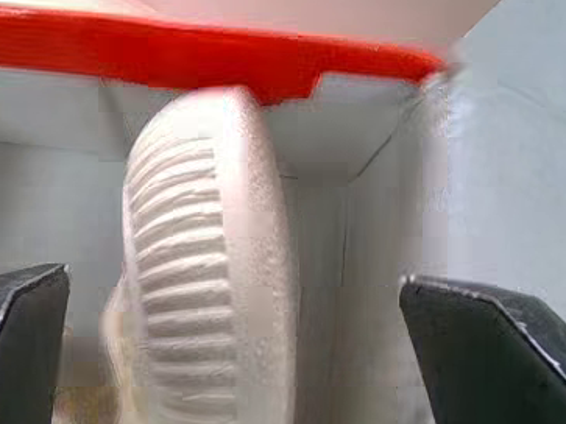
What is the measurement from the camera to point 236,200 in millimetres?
119

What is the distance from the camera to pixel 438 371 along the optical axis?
0.310 ft

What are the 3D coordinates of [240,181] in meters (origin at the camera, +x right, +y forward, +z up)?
(-0.008, 0.120, 0.006)

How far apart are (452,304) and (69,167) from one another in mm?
127

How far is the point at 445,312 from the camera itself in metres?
0.091

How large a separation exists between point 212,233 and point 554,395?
0.065m

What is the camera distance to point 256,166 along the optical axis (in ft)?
0.407

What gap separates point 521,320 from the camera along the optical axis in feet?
0.250

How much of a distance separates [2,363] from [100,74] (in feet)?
0.295

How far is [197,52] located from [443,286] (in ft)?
0.233

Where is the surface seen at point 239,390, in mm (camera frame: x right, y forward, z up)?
(-8, 115, -34)

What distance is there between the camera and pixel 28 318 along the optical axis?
7.3 cm

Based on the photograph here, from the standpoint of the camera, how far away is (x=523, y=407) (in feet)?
0.242

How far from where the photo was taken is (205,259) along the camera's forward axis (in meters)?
0.114

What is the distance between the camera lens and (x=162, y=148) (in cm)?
12.3

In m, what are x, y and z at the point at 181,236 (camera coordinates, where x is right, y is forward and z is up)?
(-0.019, 0.116, -0.005)

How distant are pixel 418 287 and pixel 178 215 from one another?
0.152ft

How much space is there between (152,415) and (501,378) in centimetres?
7.4
